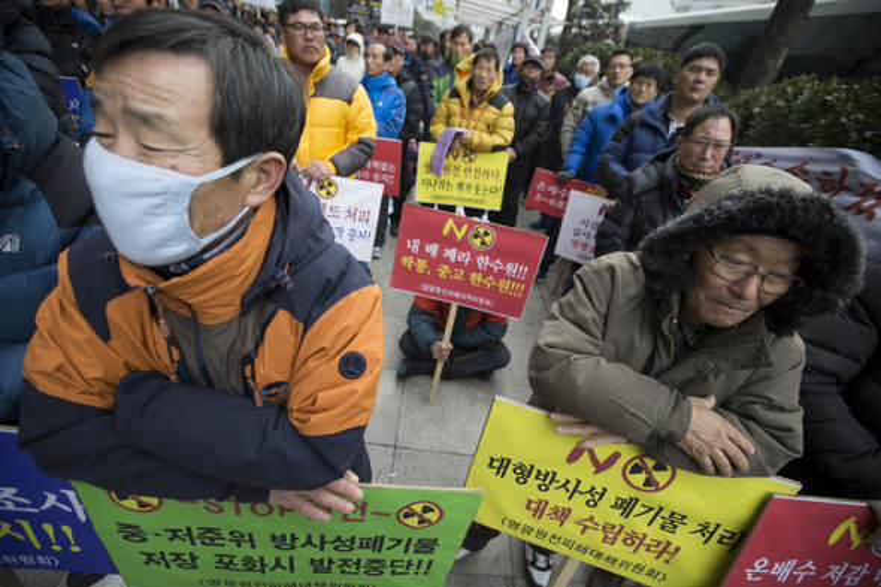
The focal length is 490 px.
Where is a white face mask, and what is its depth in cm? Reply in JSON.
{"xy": [150, 206], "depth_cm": 61.0}
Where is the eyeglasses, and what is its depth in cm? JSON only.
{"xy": [748, 271], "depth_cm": 77.3}
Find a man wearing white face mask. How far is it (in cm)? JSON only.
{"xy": [203, 289], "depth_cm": 65.0}
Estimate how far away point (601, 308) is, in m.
0.88
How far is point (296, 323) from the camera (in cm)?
71.3
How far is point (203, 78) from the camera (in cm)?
58.2
